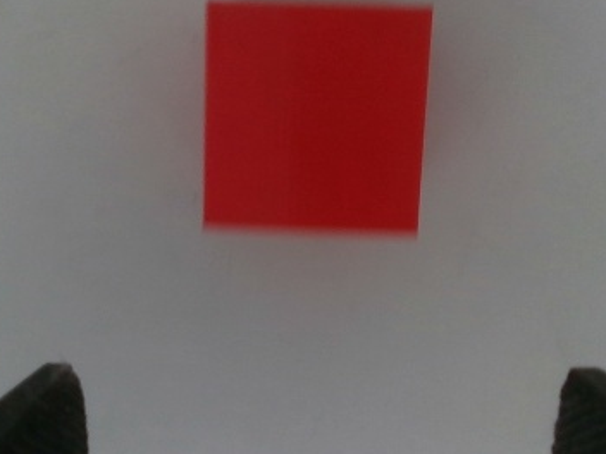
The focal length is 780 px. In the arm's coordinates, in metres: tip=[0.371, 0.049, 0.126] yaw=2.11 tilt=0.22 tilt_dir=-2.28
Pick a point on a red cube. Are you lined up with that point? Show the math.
Red cube: at (319, 116)
Spot straight below the gripper: (327, 262)
Offset right in the image ≈ -0.002 m
Offset up in the image ≈ 0.045 m
Image right, in the arm's axes = (cos(yaw), sin(yaw)) = (cos(2.11), sin(2.11)) = (-0.513, 0.858)
Image up, in the arm's axes = (-sin(yaw), cos(yaw)) = (-0.858, -0.513)
Move = offset right × image right + offset up × image up = -0.002 × (-0.513, 0.858) + 0.045 × (-0.858, -0.513) = (-0.038, -0.025) m
New position = tip + move = (0.371, 0.049) + (-0.038, -0.025) = (0.333, 0.024) m
Length of the move = √((-0.038)² + (-0.025)²) = 0.045 m
Lined up (within 0.02 m)? 0.045 ≥ 0.02, so no
